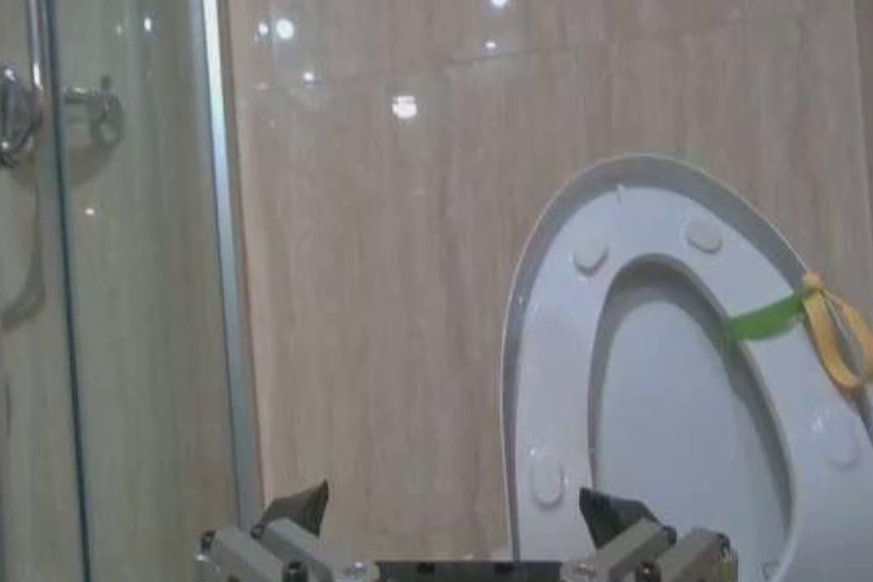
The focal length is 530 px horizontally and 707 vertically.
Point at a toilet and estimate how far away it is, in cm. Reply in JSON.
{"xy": [633, 397], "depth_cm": 59.8}
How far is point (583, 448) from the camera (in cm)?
53.7
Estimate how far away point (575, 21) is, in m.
0.86
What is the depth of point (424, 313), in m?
0.86
